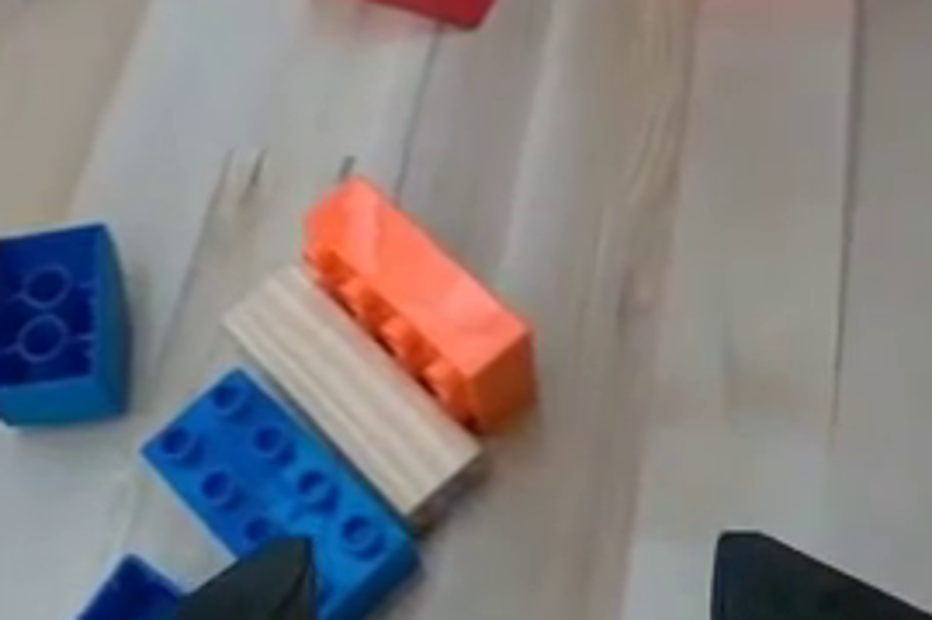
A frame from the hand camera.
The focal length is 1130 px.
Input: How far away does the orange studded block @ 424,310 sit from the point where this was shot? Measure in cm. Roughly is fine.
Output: 27 cm
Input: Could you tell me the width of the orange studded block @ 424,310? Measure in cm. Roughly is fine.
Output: 3 cm
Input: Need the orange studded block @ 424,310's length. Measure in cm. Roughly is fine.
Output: 7 cm
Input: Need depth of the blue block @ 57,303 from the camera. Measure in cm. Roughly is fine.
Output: 29 cm
